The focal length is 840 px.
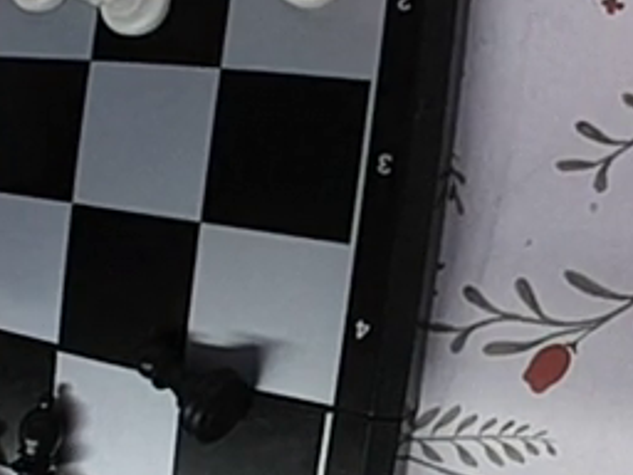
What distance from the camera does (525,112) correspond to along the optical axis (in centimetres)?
16.6

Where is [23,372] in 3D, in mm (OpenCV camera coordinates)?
(-67, 31, 184)

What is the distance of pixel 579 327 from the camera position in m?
0.16

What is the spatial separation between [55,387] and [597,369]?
11.7 centimetres

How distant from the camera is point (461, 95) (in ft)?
0.56

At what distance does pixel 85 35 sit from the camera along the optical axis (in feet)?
0.58

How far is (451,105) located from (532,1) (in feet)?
0.10

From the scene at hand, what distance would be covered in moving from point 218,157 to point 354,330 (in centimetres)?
4.4

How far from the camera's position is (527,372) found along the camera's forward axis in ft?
0.55

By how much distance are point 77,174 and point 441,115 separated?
0.259ft

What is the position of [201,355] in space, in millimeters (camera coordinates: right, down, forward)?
(-23, 24, 170)

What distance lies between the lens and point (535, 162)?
166mm

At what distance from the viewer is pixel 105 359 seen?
177 mm

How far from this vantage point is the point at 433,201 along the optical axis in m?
0.16

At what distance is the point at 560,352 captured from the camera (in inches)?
6.47

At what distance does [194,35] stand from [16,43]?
46mm

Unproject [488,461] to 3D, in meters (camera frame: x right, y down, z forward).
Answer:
(0.036, 0.046, 0.169)

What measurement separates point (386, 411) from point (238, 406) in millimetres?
29
